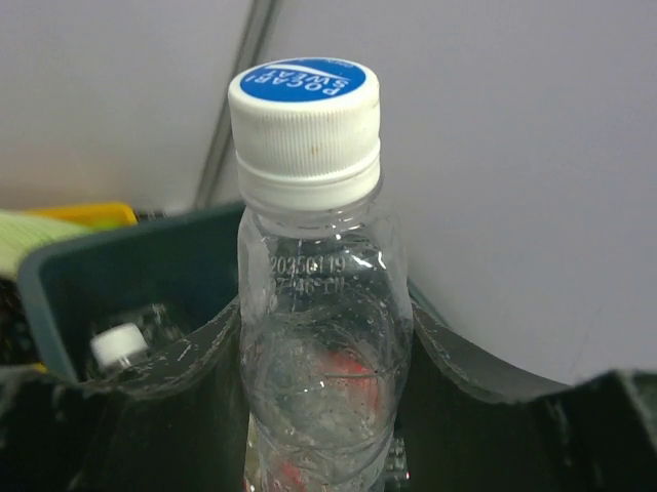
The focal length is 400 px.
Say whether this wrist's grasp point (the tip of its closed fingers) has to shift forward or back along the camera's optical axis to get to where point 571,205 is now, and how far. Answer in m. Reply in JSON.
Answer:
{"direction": "forward", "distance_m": 0.155}

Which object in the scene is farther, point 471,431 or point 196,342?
point 196,342

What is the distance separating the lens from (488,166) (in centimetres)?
34.5

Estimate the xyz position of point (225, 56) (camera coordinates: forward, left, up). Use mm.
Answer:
(561, 151, 272)

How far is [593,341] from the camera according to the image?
1.017 feet

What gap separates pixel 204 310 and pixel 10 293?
0.282 meters

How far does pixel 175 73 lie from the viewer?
544mm

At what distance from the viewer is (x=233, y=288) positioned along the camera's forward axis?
0.435m

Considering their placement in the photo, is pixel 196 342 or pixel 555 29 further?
pixel 555 29

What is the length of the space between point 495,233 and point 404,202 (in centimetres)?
10.1

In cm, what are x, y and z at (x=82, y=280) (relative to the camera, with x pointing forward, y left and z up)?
(27.9, 17.5, -2.1)

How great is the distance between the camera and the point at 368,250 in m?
0.094

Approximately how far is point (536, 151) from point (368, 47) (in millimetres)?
208

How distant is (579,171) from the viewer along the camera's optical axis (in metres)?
0.296

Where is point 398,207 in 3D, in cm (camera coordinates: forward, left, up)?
(42.5, -7.0, 4.5)

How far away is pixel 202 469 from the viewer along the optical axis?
0.078 m

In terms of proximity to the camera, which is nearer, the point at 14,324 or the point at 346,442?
the point at 346,442

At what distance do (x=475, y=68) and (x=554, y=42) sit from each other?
6.2cm

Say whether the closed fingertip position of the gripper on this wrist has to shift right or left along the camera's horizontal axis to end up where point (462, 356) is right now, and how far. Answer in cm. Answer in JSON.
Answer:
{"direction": "right", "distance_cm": 2.9}

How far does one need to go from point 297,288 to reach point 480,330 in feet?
1.084

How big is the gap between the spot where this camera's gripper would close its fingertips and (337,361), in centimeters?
5.1

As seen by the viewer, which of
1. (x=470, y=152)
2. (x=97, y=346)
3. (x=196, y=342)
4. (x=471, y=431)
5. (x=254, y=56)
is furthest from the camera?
(x=254, y=56)

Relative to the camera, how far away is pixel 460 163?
1.195 ft

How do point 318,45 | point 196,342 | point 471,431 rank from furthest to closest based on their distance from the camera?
point 318,45
point 196,342
point 471,431

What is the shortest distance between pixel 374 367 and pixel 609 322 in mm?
280

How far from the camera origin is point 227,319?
0.112 metres

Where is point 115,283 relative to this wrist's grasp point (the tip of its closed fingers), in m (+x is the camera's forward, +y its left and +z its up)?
(0.154, 0.163, -0.006)
